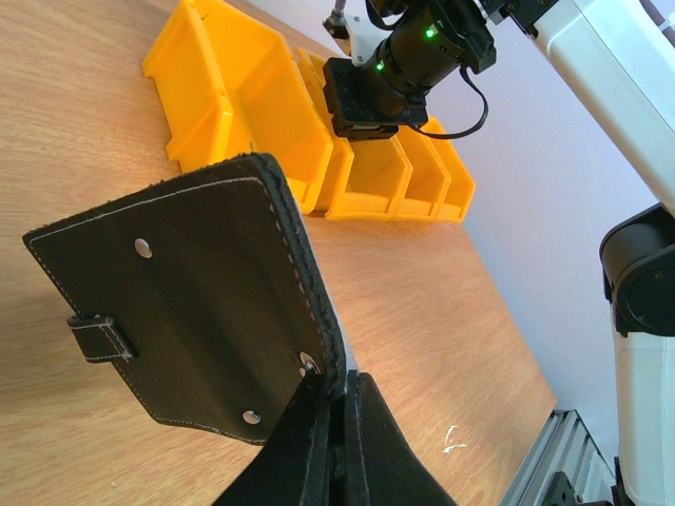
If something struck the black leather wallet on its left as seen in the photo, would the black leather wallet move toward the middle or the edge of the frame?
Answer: the middle
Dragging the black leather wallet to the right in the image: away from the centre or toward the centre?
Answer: toward the centre
